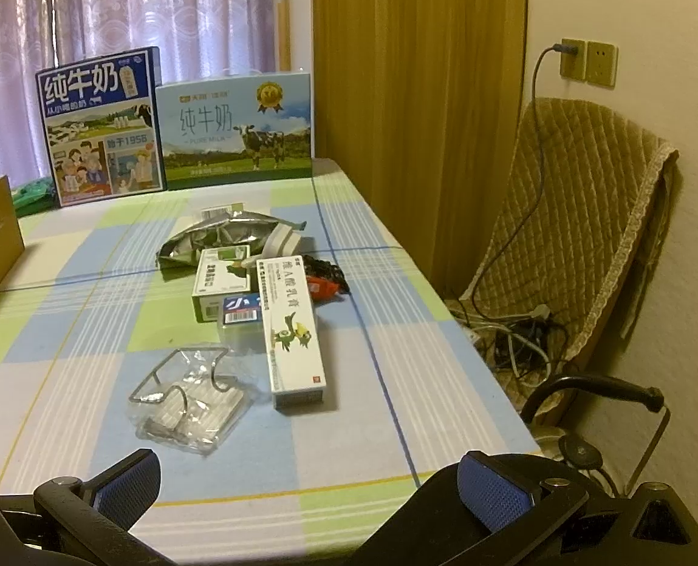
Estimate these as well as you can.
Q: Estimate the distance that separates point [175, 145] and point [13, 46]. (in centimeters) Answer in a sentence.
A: The segment joining point [175, 145] and point [13, 46] has a length of 129.8 centimetres.
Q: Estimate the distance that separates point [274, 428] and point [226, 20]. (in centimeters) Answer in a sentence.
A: The segment joining point [274, 428] and point [226, 20] has a length of 162.7 centimetres.
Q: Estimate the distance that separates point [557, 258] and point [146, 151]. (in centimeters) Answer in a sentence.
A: The segment joining point [557, 258] and point [146, 151] has a length of 81.5 centimetres.
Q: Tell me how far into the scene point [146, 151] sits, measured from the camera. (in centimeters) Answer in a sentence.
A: Point [146, 151] lies at roughly 75.9 centimetres from the camera.
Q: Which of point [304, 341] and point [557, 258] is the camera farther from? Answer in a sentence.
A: Comparing point [304, 341] with point [557, 258], the object at greater depth is point [557, 258].
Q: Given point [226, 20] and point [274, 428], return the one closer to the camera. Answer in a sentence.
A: Measured from the camera, the closer of point [226, 20] and point [274, 428] is point [274, 428].
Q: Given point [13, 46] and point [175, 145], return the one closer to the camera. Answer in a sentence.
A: Between point [13, 46] and point [175, 145], the one closer to the camera is point [175, 145].
